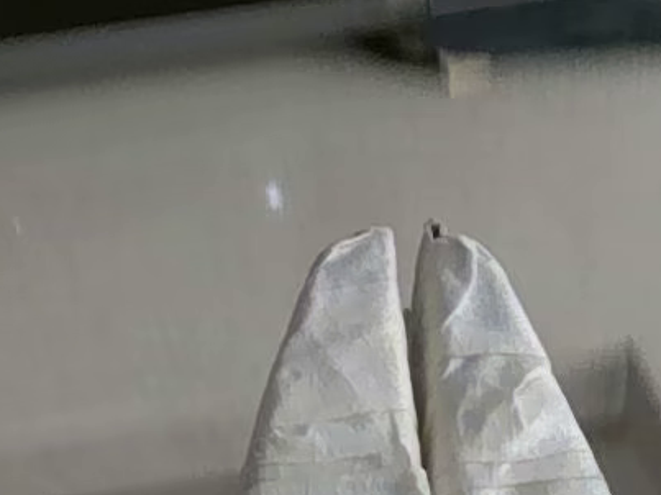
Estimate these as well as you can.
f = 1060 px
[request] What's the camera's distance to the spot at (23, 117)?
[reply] The camera is 20.2 in from the spot at (23, 117).
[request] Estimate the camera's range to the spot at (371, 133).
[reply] Depth: 18.5 in.
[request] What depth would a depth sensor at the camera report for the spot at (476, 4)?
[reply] About 20.6 in from the camera.
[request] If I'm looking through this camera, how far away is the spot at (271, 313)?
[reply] I'd estimate 15.3 in.
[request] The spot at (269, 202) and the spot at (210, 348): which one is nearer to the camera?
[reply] The spot at (210, 348) sits closer.
